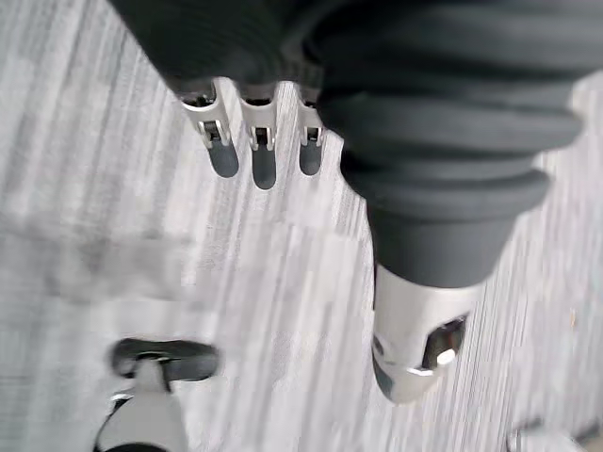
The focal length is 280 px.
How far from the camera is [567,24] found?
51 mm

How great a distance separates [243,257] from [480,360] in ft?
3.62

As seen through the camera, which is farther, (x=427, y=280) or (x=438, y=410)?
(x=438, y=410)

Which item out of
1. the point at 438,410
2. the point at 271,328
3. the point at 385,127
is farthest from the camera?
the point at 438,410

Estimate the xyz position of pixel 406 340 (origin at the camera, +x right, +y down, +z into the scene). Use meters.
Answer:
(0.030, 0.033, 0.088)

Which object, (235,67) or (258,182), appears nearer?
(235,67)

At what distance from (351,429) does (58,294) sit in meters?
0.77

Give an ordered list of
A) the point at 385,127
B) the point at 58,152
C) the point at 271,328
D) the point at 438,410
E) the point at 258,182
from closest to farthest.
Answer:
the point at 385,127 < the point at 258,182 < the point at 58,152 < the point at 271,328 < the point at 438,410

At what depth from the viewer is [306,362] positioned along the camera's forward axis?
2.338 feet

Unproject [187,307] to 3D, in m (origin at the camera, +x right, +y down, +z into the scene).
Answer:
(-0.243, 0.146, 0.565)

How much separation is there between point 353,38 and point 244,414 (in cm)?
74.7

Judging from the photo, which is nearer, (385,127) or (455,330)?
(385,127)

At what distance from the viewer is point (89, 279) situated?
497 millimetres

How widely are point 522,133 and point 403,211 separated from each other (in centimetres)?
2.7

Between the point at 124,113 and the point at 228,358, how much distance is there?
1.675 feet

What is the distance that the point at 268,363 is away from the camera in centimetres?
66.0

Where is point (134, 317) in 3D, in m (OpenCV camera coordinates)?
(-0.322, 0.154, 0.525)

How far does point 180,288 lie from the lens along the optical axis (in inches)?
22.00

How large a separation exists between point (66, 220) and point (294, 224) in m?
0.42

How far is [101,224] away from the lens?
50.1 centimetres

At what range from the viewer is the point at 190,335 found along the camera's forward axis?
1.870 ft

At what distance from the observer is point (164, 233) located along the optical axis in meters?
0.54

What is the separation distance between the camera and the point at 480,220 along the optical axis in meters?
0.06
